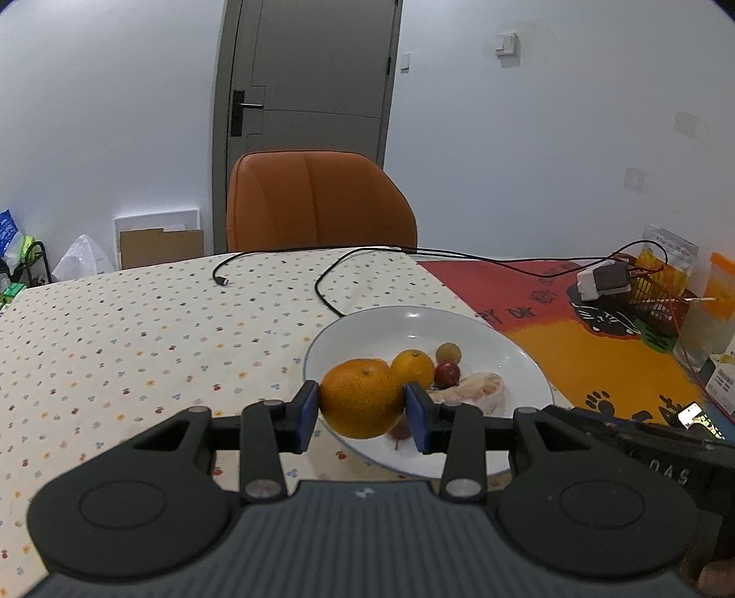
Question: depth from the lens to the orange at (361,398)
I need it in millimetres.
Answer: 133 millimetres

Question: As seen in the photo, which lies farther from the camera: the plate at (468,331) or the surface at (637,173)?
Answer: the surface at (637,173)

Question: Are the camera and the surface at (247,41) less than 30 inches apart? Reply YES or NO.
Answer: NO

